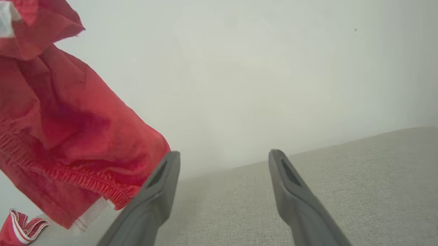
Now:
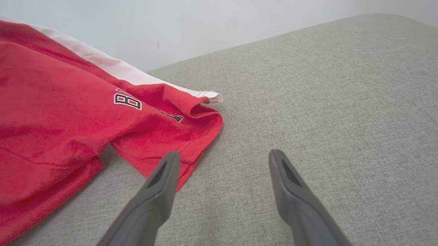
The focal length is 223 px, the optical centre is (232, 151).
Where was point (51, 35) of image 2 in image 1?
hidden
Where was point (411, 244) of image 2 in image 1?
out of view
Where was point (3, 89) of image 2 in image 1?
hidden
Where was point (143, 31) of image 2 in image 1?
[213, 138]
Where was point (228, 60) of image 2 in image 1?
hidden
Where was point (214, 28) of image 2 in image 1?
[271, 136]
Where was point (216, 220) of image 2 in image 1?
out of view
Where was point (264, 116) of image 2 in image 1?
out of view
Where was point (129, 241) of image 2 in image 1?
on the gripper
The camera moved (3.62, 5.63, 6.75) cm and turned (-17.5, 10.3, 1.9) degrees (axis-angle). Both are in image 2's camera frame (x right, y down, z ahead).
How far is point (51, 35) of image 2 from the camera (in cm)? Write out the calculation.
In image 1: hidden, so can't triangulate
Depth by eye ≈ 23.2 cm
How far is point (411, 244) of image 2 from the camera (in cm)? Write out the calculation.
In image 1: out of view, so can't triangulate
Depth by eye ≈ 12.2 cm
